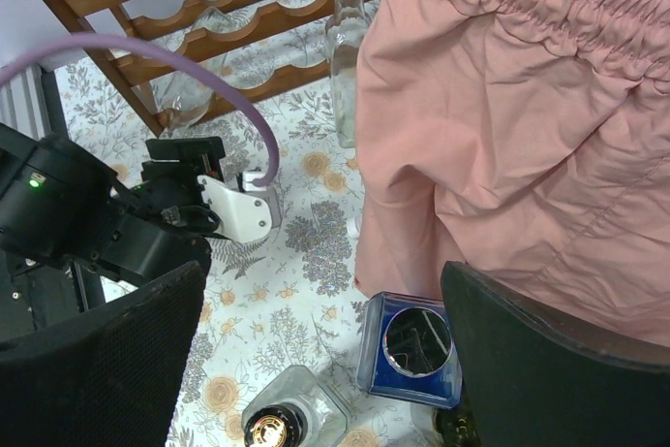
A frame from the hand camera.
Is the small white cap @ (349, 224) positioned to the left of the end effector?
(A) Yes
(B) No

B

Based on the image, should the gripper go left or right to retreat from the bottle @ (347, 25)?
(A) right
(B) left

B

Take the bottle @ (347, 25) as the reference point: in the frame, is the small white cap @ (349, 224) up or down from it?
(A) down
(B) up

A

